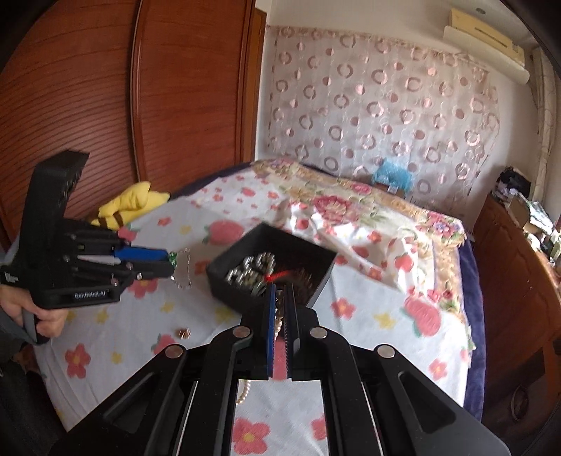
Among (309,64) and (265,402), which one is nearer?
(265,402)

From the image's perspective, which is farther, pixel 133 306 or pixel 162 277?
pixel 133 306

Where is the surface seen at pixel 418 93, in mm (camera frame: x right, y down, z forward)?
(1170, -1204, 1227)

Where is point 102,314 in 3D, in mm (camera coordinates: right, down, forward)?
(-256, 113, 218)

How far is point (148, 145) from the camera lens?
0.761 metres

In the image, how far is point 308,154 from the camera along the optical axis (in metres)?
2.070

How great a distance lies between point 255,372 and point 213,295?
0.227 metres

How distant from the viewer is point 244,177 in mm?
1149

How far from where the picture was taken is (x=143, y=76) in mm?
562

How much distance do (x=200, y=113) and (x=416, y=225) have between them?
4.274 feet

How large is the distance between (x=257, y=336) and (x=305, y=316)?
0.024m

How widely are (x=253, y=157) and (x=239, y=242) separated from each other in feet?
7.376

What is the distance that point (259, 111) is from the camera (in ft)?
6.751

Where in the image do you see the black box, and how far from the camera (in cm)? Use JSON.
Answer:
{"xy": [228, 291], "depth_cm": 24.4}

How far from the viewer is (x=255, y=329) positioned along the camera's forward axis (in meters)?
0.082

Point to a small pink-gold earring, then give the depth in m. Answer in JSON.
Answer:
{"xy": [183, 332], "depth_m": 0.227}

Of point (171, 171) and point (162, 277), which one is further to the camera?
point (171, 171)

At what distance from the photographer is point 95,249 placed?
0.158 m

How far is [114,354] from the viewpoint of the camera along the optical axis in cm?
18.0
